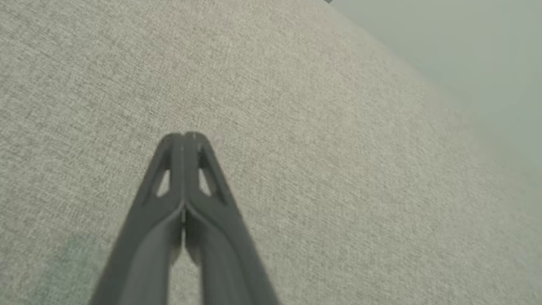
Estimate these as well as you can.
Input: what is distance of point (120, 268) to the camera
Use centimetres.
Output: 6.3 centimetres
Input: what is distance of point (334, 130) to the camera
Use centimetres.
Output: 26.2 centimetres
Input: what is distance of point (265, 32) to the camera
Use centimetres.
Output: 27.2 centimetres
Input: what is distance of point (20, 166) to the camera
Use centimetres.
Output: 12.3 centimetres
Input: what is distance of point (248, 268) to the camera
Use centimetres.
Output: 6.8 centimetres
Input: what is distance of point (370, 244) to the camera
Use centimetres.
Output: 22.9 centimetres
